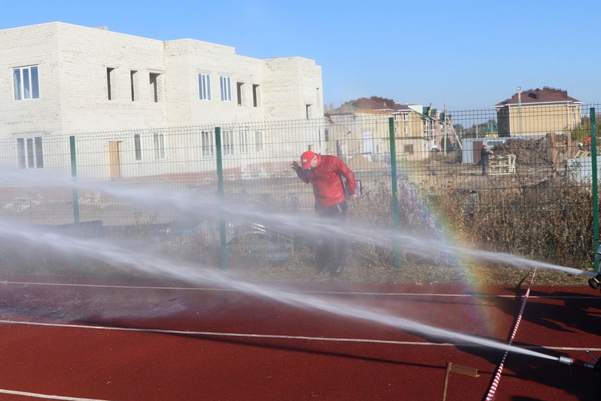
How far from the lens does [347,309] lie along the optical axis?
10.8m

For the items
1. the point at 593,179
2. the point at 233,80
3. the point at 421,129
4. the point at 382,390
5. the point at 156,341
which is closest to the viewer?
the point at 382,390

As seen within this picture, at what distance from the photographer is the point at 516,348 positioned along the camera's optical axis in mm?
8081

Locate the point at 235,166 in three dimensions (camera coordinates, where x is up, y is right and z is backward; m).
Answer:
(0.71, -1.34, -15.54)

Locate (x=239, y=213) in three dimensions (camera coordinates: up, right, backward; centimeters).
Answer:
(-27, -125, -1542)

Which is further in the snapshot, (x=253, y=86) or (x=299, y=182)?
(x=253, y=86)

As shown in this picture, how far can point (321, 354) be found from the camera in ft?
27.9

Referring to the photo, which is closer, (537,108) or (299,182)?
(537,108)

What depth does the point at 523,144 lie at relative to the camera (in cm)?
1663

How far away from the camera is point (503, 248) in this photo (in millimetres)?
13745

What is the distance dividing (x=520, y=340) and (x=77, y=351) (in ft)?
17.2

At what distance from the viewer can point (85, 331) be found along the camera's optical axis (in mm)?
10024

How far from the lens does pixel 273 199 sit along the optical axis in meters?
15.6

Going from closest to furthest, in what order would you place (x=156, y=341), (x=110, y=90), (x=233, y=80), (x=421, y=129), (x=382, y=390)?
1. (x=382, y=390)
2. (x=156, y=341)
3. (x=421, y=129)
4. (x=110, y=90)
5. (x=233, y=80)

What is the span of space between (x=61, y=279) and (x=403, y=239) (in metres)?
6.53

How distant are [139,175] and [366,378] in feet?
38.3

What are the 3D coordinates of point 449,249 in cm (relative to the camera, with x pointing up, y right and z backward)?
(-89, 269, -1377)

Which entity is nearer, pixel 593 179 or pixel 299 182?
pixel 593 179

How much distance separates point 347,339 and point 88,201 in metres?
8.89

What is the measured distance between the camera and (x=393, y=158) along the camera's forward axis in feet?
44.6

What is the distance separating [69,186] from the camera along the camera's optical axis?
16.1m

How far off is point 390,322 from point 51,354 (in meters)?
4.24

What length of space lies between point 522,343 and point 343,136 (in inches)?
357
